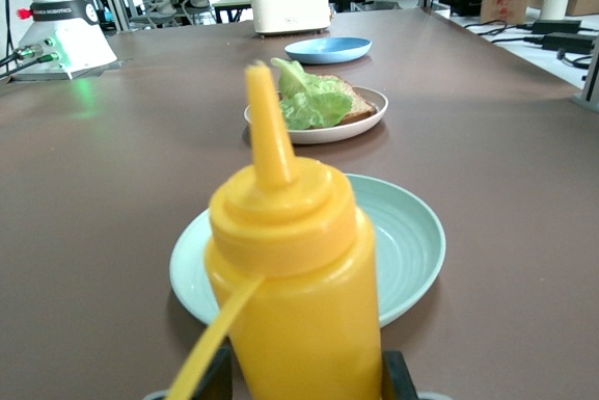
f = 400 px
If the gripper always grabs whichever remaining object is closest to the camera, would it grab the yellow squeeze bottle at x=289, y=224 earlier than the lettuce leaf?
Yes.
Is the plate at x=407, y=225 closer to the image's left edge than to its right edge?
No.
